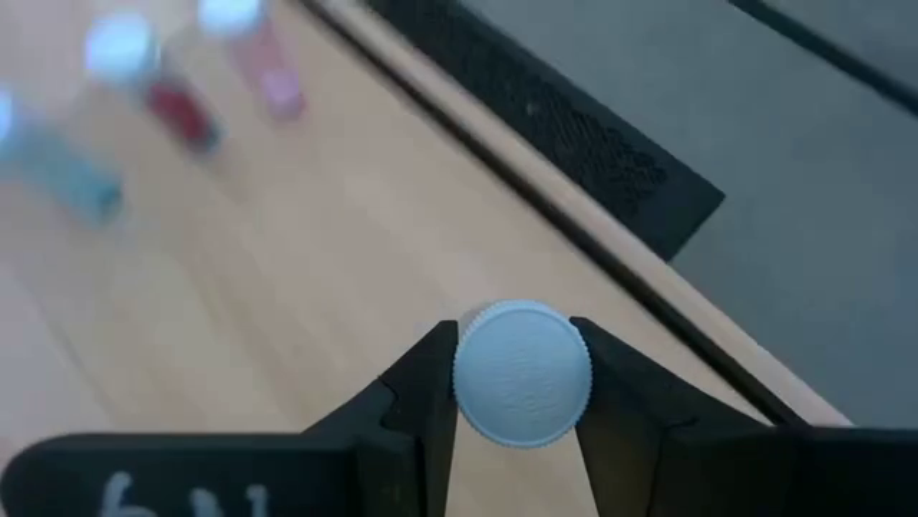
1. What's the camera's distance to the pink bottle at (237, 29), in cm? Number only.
19.3
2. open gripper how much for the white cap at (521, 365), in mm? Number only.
25
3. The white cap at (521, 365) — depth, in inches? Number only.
3.2
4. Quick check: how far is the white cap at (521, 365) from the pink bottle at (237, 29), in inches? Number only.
7.6
